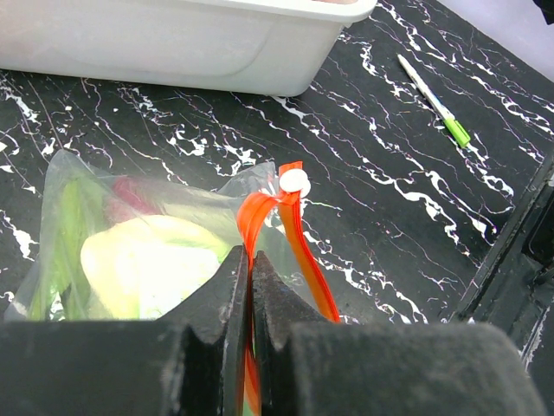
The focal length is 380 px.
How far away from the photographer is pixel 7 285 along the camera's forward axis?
30.1cm

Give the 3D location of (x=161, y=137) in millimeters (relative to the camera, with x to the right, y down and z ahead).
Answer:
(-126, -77, 402)

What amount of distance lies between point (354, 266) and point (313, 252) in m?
0.045

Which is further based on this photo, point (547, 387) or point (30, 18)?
point (547, 387)

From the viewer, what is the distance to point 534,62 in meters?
0.642

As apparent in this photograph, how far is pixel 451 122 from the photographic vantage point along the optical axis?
1.687ft

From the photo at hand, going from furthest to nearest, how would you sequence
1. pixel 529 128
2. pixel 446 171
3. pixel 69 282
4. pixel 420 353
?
pixel 529 128 → pixel 446 171 → pixel 69 282 → pixel 420 353

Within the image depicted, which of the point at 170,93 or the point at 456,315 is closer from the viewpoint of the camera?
the point at 456,315

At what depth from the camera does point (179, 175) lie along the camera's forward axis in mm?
387

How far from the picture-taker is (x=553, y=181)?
1.714 feet

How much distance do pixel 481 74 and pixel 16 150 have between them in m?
0.638

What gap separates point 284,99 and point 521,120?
36.1 centimetres

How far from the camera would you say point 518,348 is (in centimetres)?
39.7

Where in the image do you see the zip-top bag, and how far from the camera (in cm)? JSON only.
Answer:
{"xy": [67, 199], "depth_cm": 34.4}

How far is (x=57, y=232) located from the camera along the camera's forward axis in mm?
329

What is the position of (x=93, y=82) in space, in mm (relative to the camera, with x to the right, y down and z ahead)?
(-208, -142, 412)

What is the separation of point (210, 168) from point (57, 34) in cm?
19.2

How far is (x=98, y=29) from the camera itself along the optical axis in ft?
1.109
